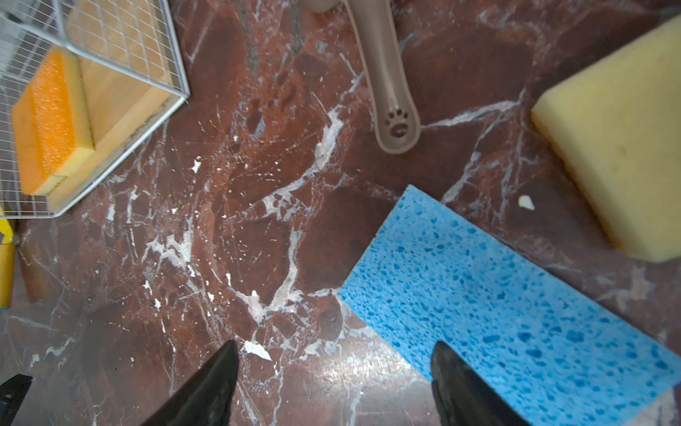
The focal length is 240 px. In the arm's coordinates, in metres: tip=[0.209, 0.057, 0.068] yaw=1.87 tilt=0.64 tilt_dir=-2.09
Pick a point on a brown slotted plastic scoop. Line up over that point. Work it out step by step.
Brown slotted plastic scoop: pixel (396, 114)
Spot straight below the gripper: (367, 307)
Gap right in the picture ≈ 0.017 m
Gap up in the picture ≈ 0.099 m
Picture right, in the arm's axes = (cos(yaw), sin(yaw)) = (cos(1.87), sin(1.87)) = (-0.295, 0.956)
Picture up, in the arm's axes = (-sin(yaw), cos(yaw)) = (-0.956, -0.295)
Move = gap right * picture right + gap up * picture up = 0.017 * (-0.295, 0.956) + 0.099 * (-0.956, -0.295) = (-0.100, -0.013) m
New position = tip + move = (0.209, 0.057) + (-0.100, -0.013) = (0.109, 0.044) m
Length of the move = sqrt((-0.100)^2 + (-0.013)^2) = 0.101 m
Lined up to begin with (within 0.02 m)? 0.101 >= 0.02, so no
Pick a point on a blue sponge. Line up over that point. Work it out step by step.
Blue sponge: pixel (436, 283)
Spot straight below the gripper: (367, 307)
Gap right in the picture ≈ 0.036 m
Gap up in the picture ≈ 0.017 m
Picture right, in the arm's axes = (cos(yaw), sin(yaw)) = (cos(1.87), sin(1.87)) = (-0.295, 0.956)
Picture up, in the arm's axes = (-sin(yaw), cos(yaw)) = (-0.956, -0.295)
Move = gap right * picture right + gap up * picture up = 0.036 * (-0.295, 0.956) + 0.017 * (-0.956, -0.295) = (-0.027, 0.029) m
New position = tip + move = (0.209, 0.057) + (-0.027, 0.029) = (0.182, 0.086) m
Length of the move = sqrt((-0.027)^2 + 0.029^2) = 0.040 m
Lined up to begin with (within 0.02 m)? 0.040 >= 0.02, so no
